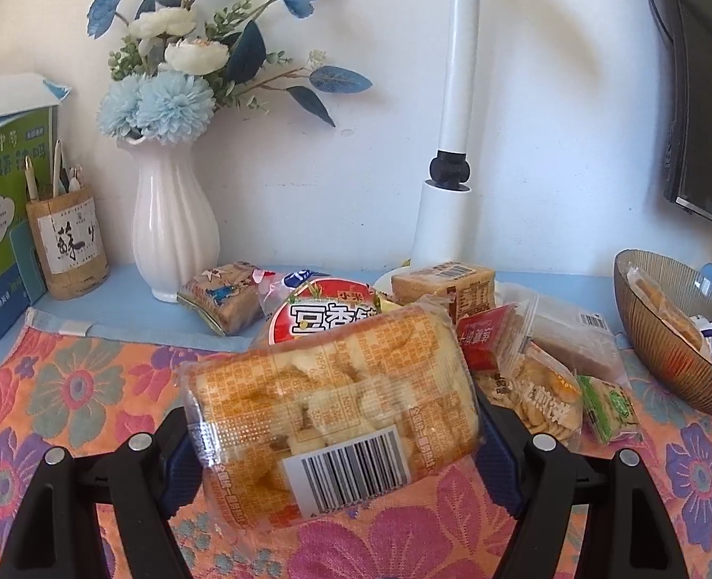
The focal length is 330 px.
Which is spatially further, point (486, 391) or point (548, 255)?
point (548, 255)

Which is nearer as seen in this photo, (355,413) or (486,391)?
(355,413)

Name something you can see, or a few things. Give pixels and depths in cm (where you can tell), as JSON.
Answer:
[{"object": "white lamp post", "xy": [454, 125], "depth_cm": 24.6}, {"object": "red round label", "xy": [320, 320]}, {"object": "pen holder", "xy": [69, 248], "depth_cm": 26.7}, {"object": "monitor", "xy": [705, 125]}, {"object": "floral cloth", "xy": [75, 392], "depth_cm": 16.7}, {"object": "clear orange biscuit packet", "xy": [337, 392]}]

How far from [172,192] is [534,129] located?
392mm

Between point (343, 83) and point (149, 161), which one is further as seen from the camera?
point (343, 83)

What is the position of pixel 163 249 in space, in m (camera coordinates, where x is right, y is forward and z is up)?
(-0.174, 0.260, 0.036)

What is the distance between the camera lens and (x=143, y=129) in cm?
19.7

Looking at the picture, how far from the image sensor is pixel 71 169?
271 mm

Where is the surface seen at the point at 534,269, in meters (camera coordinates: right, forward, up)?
(0.245, 0.405, 0.027)

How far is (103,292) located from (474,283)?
396 millimetres

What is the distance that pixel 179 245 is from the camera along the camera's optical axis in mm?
266

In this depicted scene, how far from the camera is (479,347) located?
173 millimetres

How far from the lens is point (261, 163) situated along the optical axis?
0.32 meters

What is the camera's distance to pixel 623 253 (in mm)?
283

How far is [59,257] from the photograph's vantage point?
0.26 metres

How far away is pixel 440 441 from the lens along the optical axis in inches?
3.09

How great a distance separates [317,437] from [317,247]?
31.7 centimetres

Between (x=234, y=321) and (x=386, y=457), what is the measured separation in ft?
0.67
